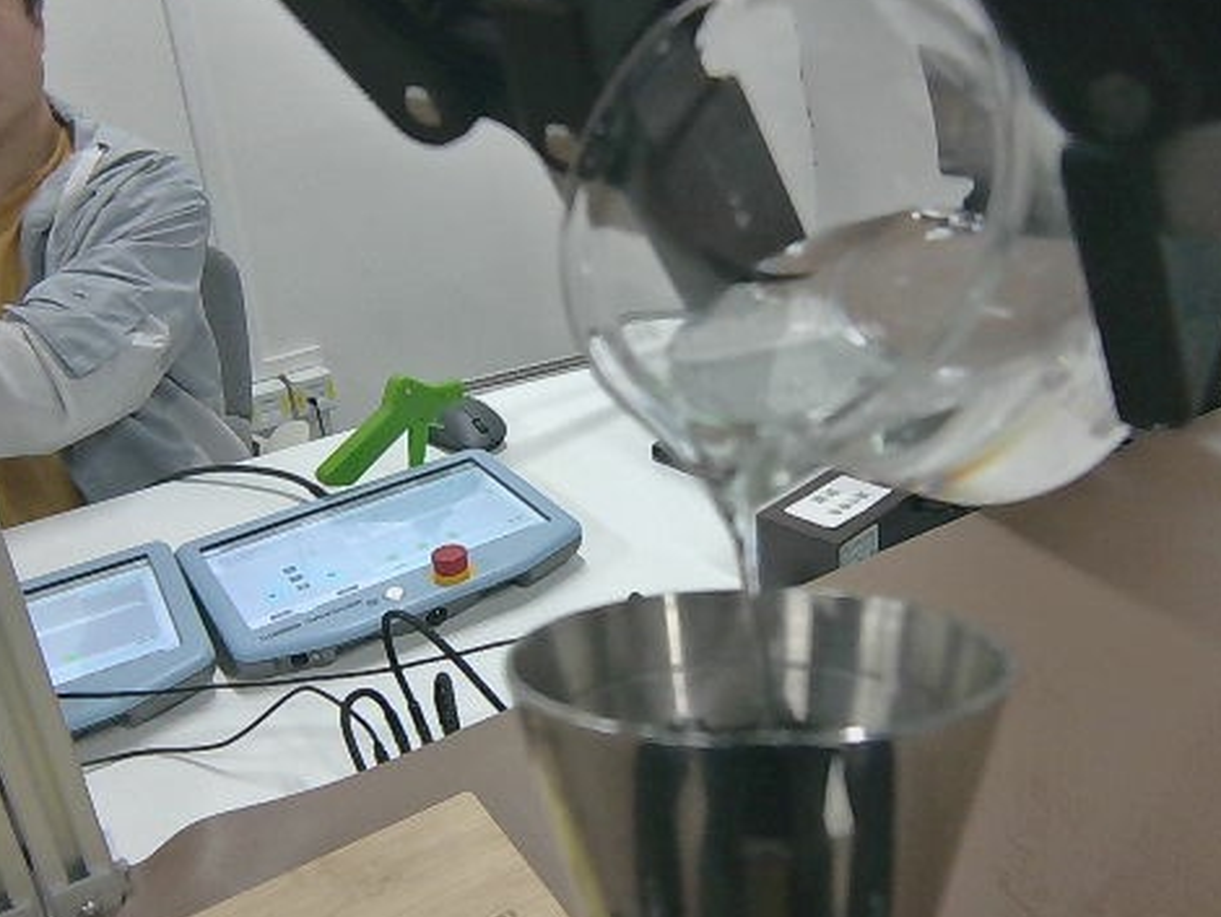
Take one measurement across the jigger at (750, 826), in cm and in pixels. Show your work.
Physical size ≈ 3.7 cm
Endpoints: (552, 826), (965, 826)
Apparent size = 965 - 552 = 413 px
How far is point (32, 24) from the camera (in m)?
1.122
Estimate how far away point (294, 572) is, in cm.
100.0
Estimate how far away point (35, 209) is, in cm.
119.1
